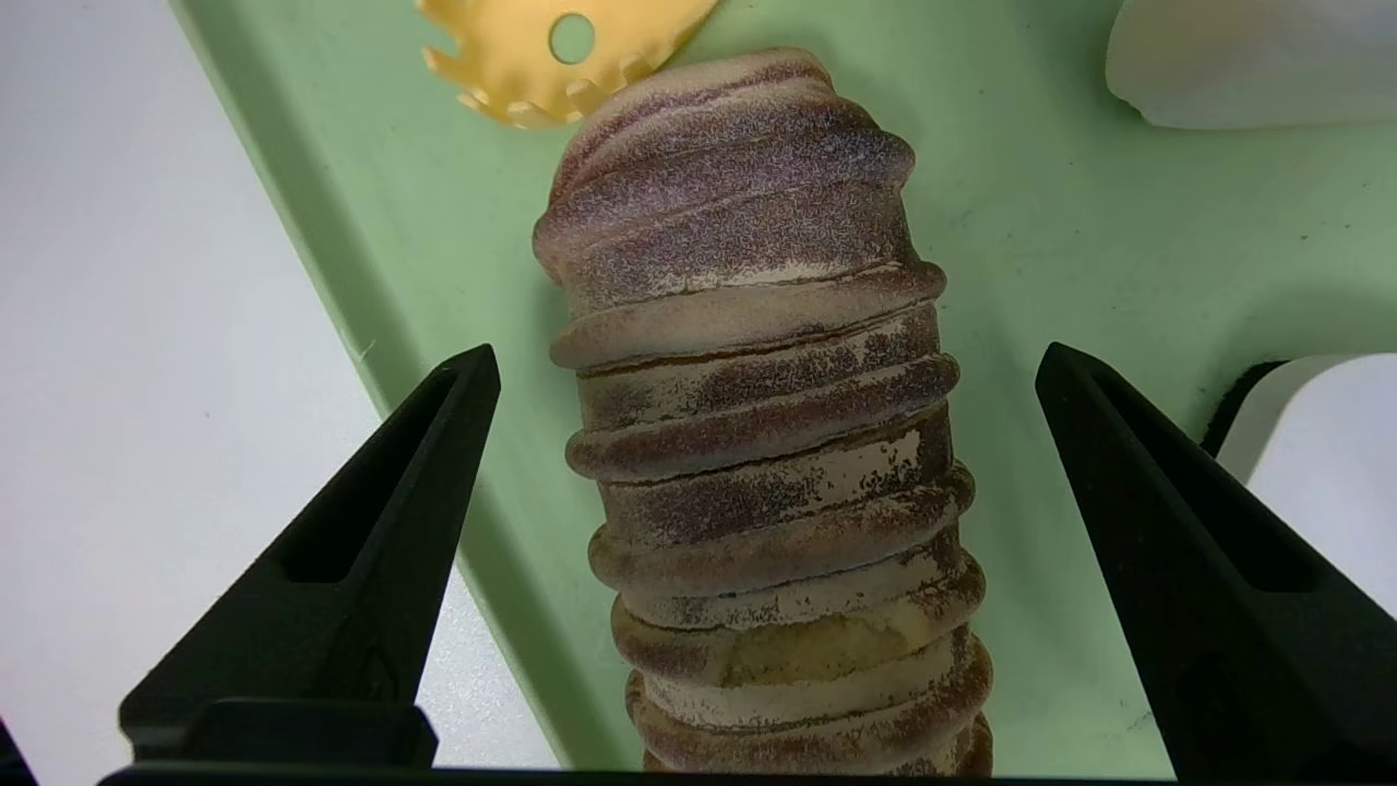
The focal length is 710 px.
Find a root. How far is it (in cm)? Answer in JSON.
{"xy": [764, 438], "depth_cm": 10.9}
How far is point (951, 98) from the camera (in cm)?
14.6
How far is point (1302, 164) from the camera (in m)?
0.144
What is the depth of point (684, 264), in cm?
11.3
